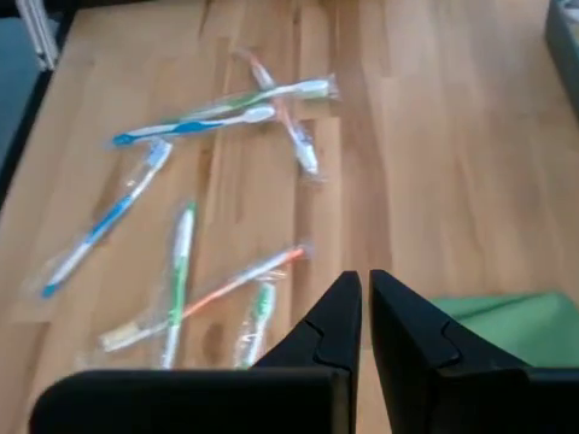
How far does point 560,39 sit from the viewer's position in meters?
0.344

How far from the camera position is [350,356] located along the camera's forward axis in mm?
61

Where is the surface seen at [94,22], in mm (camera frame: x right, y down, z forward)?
(-258, -260, 547)

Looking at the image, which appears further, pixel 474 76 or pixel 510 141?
pixel 474 76

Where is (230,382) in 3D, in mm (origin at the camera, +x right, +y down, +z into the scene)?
(-5, 15, 35)

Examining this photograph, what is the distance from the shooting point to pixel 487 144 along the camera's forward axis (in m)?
0.350

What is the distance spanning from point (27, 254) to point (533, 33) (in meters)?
0.566

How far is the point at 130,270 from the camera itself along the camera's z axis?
0.374m

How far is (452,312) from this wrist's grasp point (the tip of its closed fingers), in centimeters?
21.6

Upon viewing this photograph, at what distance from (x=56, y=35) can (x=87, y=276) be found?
359mm

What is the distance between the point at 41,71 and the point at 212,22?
22.5cm

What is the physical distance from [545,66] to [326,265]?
11.97 inches

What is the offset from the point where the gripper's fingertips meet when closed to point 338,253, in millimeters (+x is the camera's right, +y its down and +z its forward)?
(21, 14, 231)

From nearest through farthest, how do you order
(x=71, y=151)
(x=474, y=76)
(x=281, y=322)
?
1. (x=281, y=322)
2. (x=474, y=76)
3. (x=71, y=151)

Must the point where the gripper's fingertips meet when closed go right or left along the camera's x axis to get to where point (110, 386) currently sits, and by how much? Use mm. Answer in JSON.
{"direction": "left", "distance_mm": 38}

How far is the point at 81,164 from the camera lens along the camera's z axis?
0.441 m

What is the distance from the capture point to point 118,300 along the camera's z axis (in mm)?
363

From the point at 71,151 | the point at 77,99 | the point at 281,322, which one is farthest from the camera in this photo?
the point at 77,99

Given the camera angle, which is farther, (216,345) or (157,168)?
(157,168)

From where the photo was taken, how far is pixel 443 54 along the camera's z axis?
0.404 meters

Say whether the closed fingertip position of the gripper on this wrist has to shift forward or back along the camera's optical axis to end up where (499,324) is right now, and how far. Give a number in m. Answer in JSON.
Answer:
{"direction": "forward", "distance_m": 0.167}

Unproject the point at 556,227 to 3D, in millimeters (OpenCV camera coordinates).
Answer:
(225, 9, 305)

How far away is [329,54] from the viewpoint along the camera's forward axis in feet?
1.436

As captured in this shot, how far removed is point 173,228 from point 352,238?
171 millimetres

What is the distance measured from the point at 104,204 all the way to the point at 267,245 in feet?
0.587

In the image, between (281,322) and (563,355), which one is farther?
(281,322)

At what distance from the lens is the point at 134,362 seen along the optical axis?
0.337 m
